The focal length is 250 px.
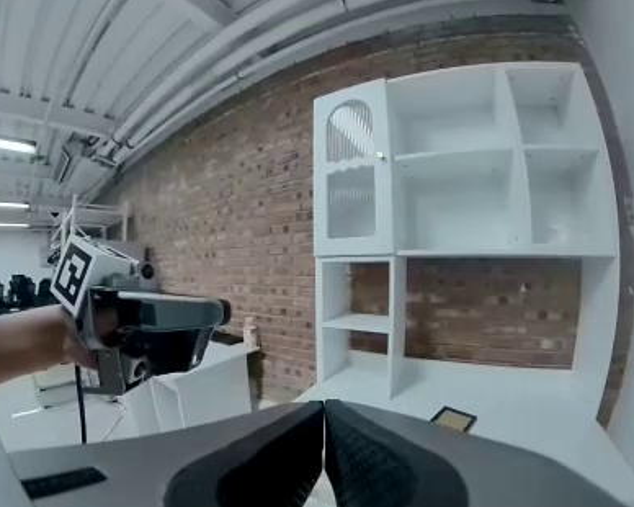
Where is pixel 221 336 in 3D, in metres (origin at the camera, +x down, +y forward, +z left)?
(0.582, 1.646, 0.691)

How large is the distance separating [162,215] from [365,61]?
6.856 ft

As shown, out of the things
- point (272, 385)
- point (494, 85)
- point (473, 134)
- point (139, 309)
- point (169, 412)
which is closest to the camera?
point (139, 309)

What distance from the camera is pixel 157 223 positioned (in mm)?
2197

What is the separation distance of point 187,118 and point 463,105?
2204 millimetres

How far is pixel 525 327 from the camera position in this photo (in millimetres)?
804

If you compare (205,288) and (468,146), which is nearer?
(468,146)

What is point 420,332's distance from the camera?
1022mm

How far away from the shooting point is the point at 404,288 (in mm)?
927

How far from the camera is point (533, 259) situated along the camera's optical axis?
31.96 inches

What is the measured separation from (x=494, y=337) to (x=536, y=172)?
688 millimetres

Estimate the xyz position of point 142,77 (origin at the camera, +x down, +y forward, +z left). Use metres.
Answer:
(-1.541, 1.666, 1.479)

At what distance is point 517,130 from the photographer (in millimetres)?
614

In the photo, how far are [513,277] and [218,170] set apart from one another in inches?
75.55

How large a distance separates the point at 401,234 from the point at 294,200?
2.366 ft

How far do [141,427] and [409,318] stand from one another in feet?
6.70

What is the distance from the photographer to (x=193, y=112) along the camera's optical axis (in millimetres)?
1941

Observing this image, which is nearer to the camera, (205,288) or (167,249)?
(205,288)

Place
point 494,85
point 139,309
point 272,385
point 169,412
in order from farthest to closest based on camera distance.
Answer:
point 272,385
point 169,412
point 494,85
point 139,309

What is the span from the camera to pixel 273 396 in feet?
4.68

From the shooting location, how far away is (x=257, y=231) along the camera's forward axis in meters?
1.53

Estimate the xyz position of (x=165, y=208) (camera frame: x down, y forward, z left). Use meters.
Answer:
(-0.444, 2.127, 1.413)

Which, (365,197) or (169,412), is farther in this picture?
(169,412)
